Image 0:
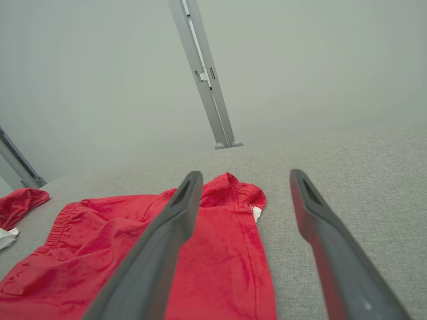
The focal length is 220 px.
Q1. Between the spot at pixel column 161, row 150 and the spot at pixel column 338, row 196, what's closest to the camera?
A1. Closer: the spot at pixel column 338, row 196

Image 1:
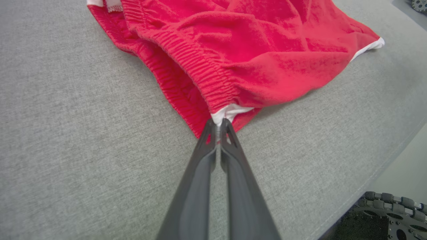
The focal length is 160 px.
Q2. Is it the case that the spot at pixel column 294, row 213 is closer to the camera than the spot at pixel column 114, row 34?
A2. yes

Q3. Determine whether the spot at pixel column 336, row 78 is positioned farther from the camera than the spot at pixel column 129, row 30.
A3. yes

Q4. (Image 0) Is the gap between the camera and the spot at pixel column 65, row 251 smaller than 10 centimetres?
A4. no

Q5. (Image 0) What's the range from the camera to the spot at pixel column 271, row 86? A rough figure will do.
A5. I'd say 68 centimetres.

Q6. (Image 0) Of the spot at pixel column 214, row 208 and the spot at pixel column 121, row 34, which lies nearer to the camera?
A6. Looks like the spot at pixel column 214, row 208.

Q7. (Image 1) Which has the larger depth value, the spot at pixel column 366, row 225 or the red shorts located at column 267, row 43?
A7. The spot at pixel column 366, row 225 is farther.

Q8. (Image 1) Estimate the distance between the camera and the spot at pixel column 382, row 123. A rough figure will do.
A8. 18 centimetres from the camera.

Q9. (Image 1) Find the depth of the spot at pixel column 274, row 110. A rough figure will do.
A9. Approximately 15 centimetres.

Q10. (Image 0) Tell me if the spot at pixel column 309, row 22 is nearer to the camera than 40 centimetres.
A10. no

